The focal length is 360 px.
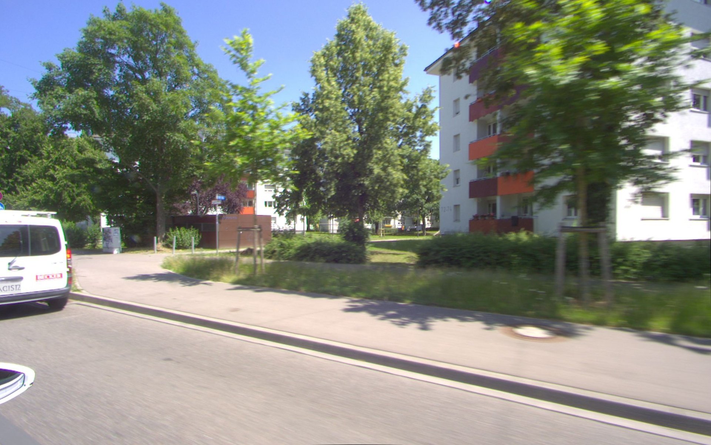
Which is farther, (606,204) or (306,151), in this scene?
(306,151)

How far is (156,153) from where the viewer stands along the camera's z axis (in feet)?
67.6

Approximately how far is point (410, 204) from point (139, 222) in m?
47.3

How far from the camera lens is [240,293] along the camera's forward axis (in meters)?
7.69

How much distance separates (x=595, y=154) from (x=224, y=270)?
8.77 metres

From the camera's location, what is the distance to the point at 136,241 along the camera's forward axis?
72.5 feet

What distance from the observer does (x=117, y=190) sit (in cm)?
2108

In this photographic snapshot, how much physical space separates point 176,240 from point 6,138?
1267 inches

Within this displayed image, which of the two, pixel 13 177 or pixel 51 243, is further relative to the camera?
pixel 13 177

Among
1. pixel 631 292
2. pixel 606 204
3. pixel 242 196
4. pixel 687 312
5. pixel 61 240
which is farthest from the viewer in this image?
pixel 242 196

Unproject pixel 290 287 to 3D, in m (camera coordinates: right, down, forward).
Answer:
(-1.48, 1.26, 8.20)

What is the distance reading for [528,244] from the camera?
10367mm

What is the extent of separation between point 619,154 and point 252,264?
29.7 ft

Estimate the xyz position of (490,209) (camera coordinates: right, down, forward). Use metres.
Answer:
(9.72, -1.35, 26.36)

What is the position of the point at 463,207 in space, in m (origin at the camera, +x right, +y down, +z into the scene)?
(8.17, -1.56, 27.73)

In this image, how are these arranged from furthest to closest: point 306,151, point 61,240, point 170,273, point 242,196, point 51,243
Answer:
point 242,196 → point 306,151 → point 170,273 → point 51,243 → point 61,240

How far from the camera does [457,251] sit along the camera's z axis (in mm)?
11010

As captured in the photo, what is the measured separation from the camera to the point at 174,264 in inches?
482

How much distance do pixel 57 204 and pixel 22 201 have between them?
308 cm

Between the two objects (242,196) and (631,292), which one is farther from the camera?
(242,196)

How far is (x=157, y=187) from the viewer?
2234 cm

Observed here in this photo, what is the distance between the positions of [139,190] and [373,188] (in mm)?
15373

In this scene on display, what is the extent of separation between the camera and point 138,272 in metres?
11.3
